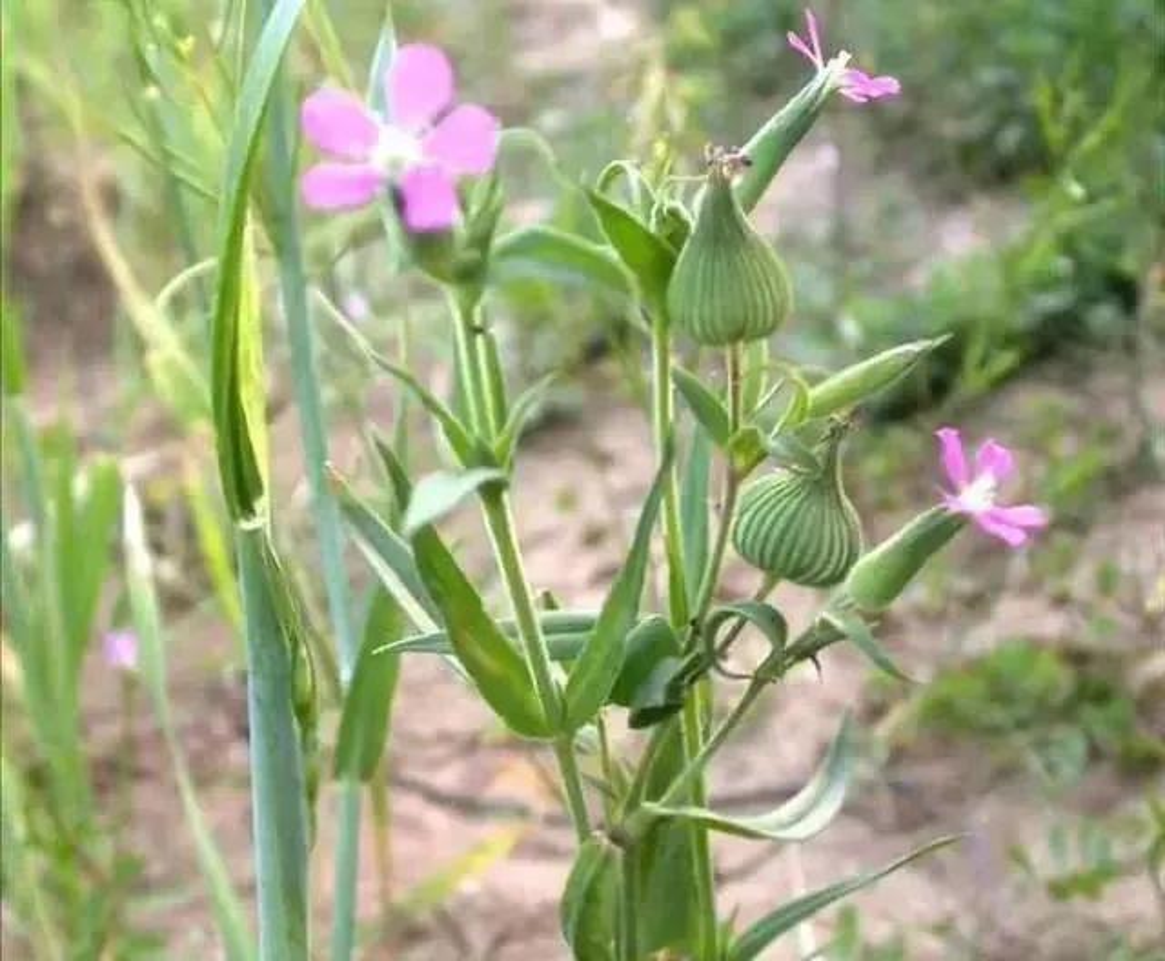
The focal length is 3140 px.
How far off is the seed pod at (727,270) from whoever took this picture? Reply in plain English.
Along the camera's viewing axis, the seed pod at (727,270) is 38.8 cm out.

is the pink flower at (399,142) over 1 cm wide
yep

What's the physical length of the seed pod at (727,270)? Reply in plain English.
Tip to tip, the seed pod at (727,270) measures about 2.4 cm.

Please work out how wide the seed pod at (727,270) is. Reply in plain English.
The real width of the seed pod at (727,270) is roughly 1.4 cm.

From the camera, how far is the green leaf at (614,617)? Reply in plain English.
In camera coordinates, the green leaf at (614,617) has a depth of 40.3 cm.

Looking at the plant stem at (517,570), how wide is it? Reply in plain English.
The true width of the plant stem at (517,570) is 0.3 cm.

